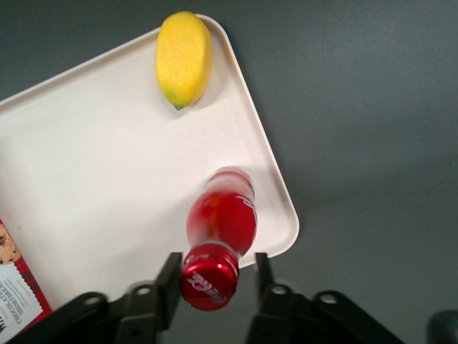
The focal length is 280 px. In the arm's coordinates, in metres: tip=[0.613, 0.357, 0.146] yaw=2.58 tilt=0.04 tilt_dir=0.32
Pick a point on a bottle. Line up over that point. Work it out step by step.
Bottle: at (222, 216)
Where the gripper would land: (214, 267)
Error right in the picture ≈ 0.004 m
Error up in the picture ≈ 0.022 m
Picture right, in the arm's axes = (cos(yaw), sin(yaw)) = (cos(2.58), sin(2.58)) = (-0.846, 0.533)
Picture up, in the arm's axes = (-sin(yaw), cos(yaw)) = (-0.533, -0.846)
Move = error right · picture right + error up · picture up = 0.004 · (-0.846, 0.533) + 0.022 · (-0.533, -0.846) = (-0.015, -0.016) m
New position = tip + move = (0.613, 0.357) + (-0.015, -0.016) = (0.598, 0.341) m
Length of the move = √((-0.015)² + (-0.016)²) = 0.022 m
Lined up already (within 0.02 m)? 0.022 ≥ 0.02, so no
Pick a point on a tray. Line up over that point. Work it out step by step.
Tray: at (108, 180)
Where the gripper would land: (214, 267)
Error right in the picture ≈ -0.133 m
Error up in the picture ≈ 0.023 m
Picture right, in the arm's axes = (cos(yaw), sin(yaw)) = (cos(2.58), sin(2.58)) = (-0.846, 0.533)
Picture up, in the arm's axes = (-sin(yaw), cos(yaw)) = (-0.533, -0.846)
Move = error right · picture right + error up · picture up = -0.133 · (-0.846, 0.533) + 0.023 · (-0.533, -0.846) = (0.100, -0.090) m
New position = tip + move = (0.613, 0.357) + (0.100, -0.090) = (0.713, 0.267) m
Length of the move = √(0.100² + (-0.090)²) = 0.135 m
Lined up already (within 0.02 m)? 0.135 ≥ 0.02, so no
